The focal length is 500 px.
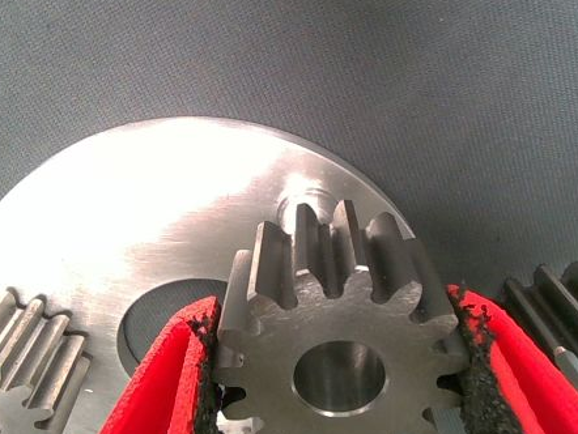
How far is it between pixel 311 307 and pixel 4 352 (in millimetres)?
86

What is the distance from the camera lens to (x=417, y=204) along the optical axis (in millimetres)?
139

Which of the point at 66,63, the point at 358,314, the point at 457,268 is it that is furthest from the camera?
the point at 457,268

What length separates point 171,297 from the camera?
150 mm

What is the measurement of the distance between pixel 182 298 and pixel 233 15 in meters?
0.082

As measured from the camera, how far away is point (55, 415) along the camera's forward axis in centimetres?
12.9

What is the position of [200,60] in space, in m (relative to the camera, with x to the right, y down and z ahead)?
(-0.021, -0.037, 0.117)

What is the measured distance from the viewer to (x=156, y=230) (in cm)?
13.1

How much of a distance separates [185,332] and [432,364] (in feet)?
0.130

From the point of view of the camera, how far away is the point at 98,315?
0.467 ft

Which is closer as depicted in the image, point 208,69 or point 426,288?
point 426,288

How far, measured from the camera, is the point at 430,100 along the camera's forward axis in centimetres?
12.5

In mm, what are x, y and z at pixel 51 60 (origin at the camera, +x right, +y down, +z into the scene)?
(-56, -37, 116)

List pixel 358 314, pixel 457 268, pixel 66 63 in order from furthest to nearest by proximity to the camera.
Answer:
1. pixel 457 268
2. pixel 66 63
3. pixel 358 314

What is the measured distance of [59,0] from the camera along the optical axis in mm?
109

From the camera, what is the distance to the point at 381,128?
5.03 inches

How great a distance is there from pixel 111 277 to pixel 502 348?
100mm

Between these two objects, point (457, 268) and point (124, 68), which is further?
point (457, 268)

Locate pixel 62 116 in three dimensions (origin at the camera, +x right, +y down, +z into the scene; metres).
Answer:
(-0.056, -0.025, 0.122)

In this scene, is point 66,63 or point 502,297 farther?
point 502,297

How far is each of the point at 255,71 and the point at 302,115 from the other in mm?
16

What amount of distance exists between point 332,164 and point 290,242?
0.039 metres

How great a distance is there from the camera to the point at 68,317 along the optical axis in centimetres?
14.2
